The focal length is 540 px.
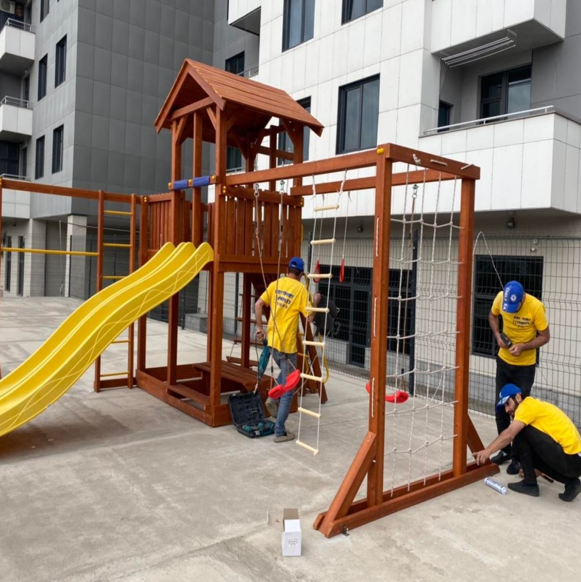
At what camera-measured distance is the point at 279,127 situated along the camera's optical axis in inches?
292

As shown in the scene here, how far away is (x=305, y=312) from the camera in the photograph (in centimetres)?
563

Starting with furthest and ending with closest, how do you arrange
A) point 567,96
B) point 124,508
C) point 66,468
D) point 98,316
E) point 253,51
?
point 253,51 > point 567,96 > point 98,316 > point 66,468 > point 124,508

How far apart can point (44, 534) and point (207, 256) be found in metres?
3.38

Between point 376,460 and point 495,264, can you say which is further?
point 495,264

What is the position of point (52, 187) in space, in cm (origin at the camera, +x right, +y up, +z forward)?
(-300, 130, 674)

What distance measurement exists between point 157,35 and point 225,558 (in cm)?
2148

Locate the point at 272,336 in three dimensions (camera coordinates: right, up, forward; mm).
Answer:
(-191, -482, 5791)

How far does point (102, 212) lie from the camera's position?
7.32 m

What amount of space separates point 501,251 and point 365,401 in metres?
3.97

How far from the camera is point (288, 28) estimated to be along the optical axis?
13.1 metres

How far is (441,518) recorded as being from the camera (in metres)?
4.13

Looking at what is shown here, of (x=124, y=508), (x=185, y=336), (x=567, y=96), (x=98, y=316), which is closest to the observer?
(x=124, y=508)

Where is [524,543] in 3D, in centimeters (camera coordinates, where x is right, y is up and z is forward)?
(162, -174, 381)

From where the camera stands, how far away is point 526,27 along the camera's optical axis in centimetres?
893

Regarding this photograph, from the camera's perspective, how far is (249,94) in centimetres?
658

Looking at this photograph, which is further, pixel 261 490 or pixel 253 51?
pixel 253 51

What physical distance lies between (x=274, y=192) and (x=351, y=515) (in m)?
4.15

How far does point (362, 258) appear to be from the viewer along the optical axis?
37.6 ft

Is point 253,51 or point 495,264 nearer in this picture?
point 495,264

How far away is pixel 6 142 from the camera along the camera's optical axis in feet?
79.0

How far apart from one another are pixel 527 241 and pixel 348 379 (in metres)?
3.78

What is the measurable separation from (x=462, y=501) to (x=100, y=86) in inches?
769
